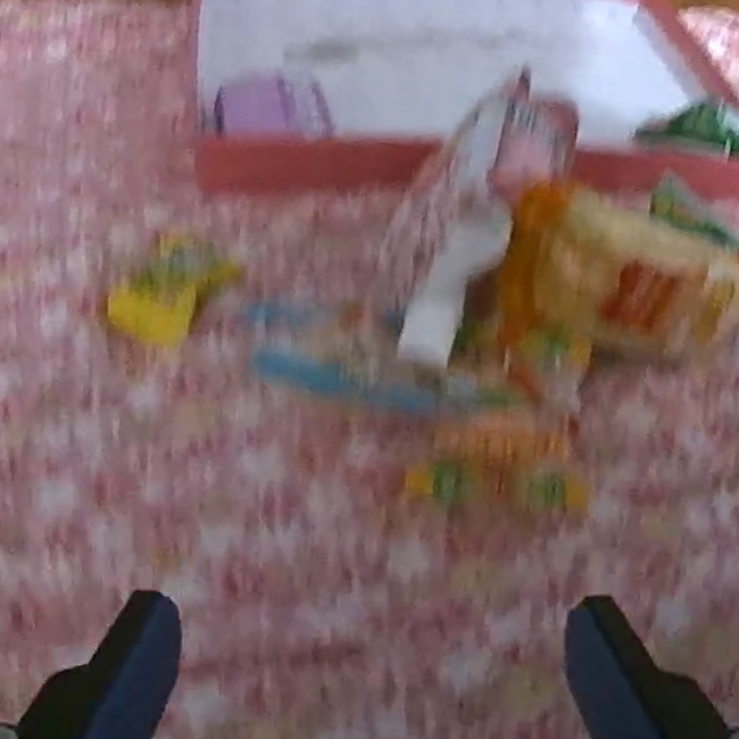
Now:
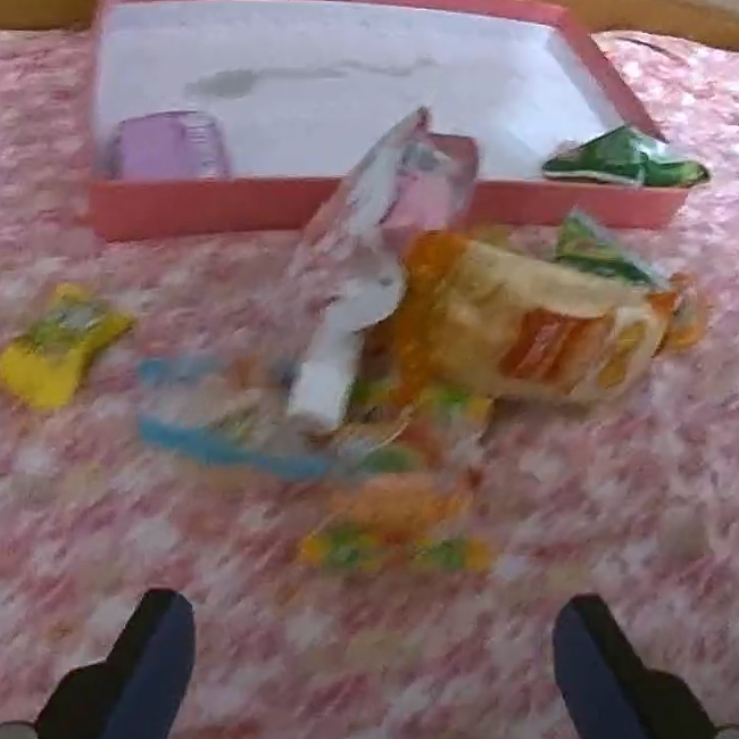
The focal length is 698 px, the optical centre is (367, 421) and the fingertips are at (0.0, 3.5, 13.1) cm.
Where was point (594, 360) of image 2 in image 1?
[687, 314]
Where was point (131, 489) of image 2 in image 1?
[241, 423]
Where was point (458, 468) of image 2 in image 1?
[559, 412]
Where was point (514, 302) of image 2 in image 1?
[612, 254]
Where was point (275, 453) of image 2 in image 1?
[383, 391]
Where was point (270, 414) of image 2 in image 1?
[378, 355]
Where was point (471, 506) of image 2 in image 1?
[570, 448]
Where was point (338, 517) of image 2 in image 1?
[442, 454]
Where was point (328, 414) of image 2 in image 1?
[436, 355]
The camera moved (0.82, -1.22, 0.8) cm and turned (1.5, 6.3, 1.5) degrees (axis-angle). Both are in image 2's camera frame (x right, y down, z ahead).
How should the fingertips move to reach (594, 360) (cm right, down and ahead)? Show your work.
In image 1: (687, 314)
Lens distortion: too large to triangulate
Estimated depth ≈ 20.8 cm
Right of the camera ≈ 7.0 cm
Down from the camera ≈ -1.9 cm
Offset = (right, down, depth) - fingertips = (7.0, -1.9, 20.8) - (0.0, 3.5, 13.1) = (7.0, -5.4, 7.7) cm
Between the fingers? no
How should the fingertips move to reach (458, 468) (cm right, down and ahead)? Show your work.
In image 1: (559, 412)
Lens distortion: small
Without the rotation = (559, 412) rotated by (-1.5, -6.3, -1.5) degrees = (478, 426)
Shift in y = 426 - 468 = -42 px
Pixels from centre = 426 - 421 = 5 px
Depth = (focal length * move down - pixels from centre * move ahead) / shift = (698 * (-1.22) - 5 * 0.8) / (-42) = (-851.56 - 4) / (-42) = -855.56 / (-42) = 20.4 cm
Right of the camera = (x - centre x) * depth / focal length = (458 - 367) * 20.4 / 698 = 2.7 cm
Down from the camera = (y - centre y) * depth / focal length = (468 - 421) * 20.4 / 698 = 1.4 cm
Offset = (right, down, depth) - fingertips = (2.7, 1.4, 20.4) - (0.0, 3.5, 13.1) = (2.7, -2.1, 7.3) cm
Between the fingers? no
